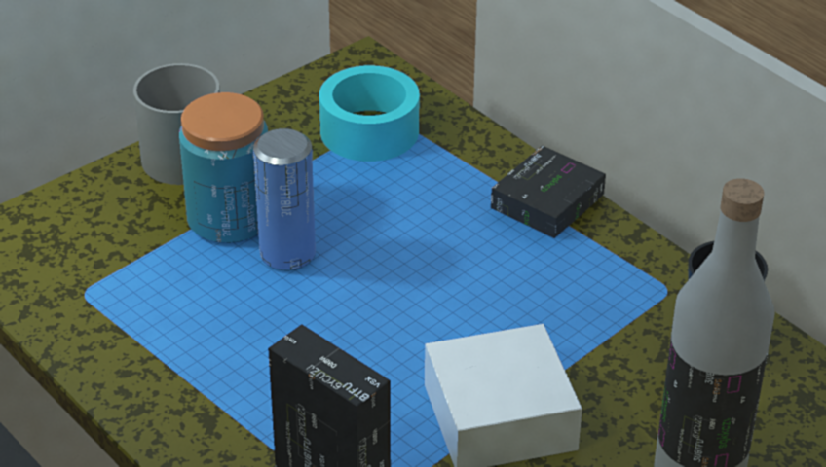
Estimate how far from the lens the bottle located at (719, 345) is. 138cm.
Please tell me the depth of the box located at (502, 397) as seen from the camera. 151cm.
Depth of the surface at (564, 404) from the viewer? 151cm.
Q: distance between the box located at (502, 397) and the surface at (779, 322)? 31cm.
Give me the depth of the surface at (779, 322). 166cm.
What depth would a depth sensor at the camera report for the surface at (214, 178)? 169cm.
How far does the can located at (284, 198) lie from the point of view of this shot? 165cm.
